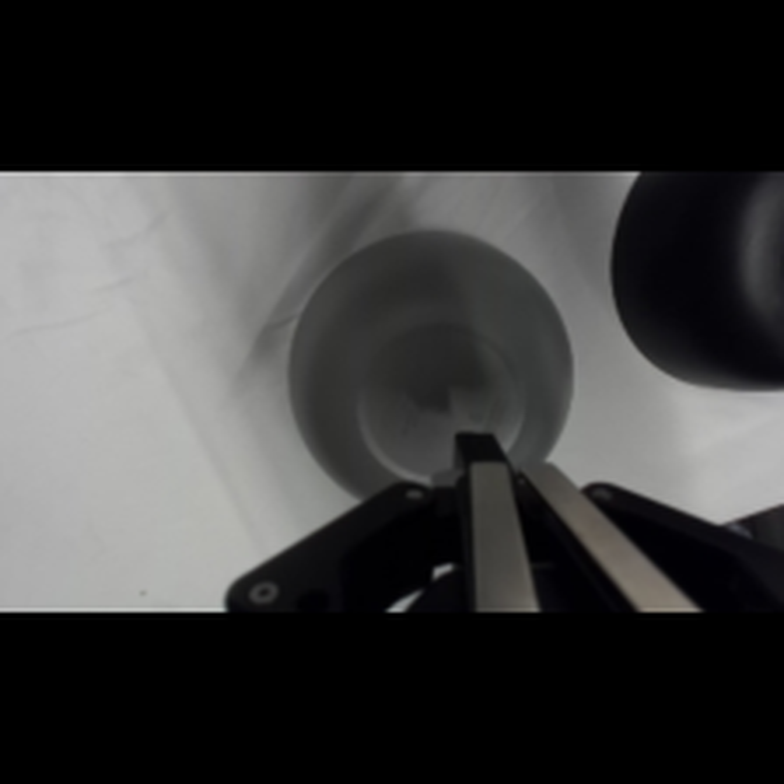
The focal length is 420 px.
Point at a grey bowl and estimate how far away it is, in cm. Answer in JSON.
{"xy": [414, 341], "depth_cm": 20.8}
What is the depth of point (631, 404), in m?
0.281
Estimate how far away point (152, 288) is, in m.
0.252
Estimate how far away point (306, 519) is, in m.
0.295
